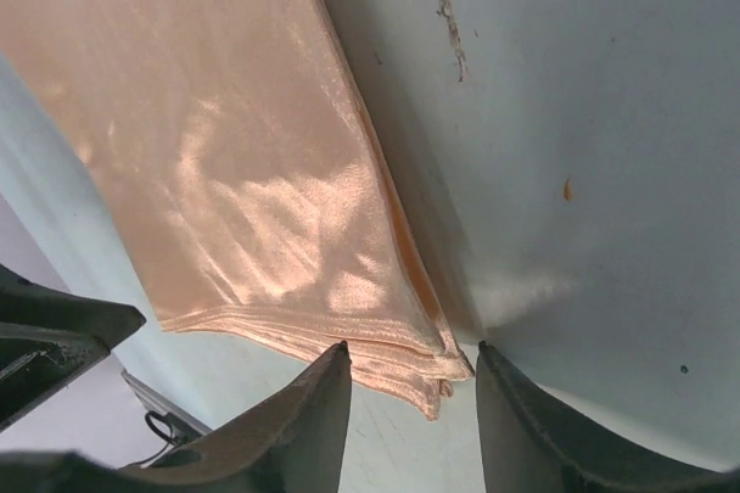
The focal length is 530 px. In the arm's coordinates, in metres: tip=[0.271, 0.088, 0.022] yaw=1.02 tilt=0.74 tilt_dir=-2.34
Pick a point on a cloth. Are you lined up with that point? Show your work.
Cloth: pixel (196, 94)
Spot straight below the gripper: (430, 336)
Offset right in the image ≈ -0.102 m
Offset up in the image ≈ 0.045 m
Image right, in the arm's axes = (cos(yaw), sin(yaw)) = (cos(1.02), sin(1.02)) = (0.523, 0.852)
Image up, in the arm's axes = (-sin(yaw), cos(yaw)) = (-0.852, 0.523)
Move = offset right × image right + offset up × image up = -0.102 × (0.523, 0.852) + 0.045 × (-0.852, 0.523) = (-0.092, -0.063) m
Goal = tip + move = (0.271, 0.088) + (-0.092, -0.063) = (0.179, 0.025) m
Length of the move = √((-0.092)² + (-0.063)²) = 0.112 m
Lined up (within 0.02 m)? 0.112 ≥ 0.02, so no
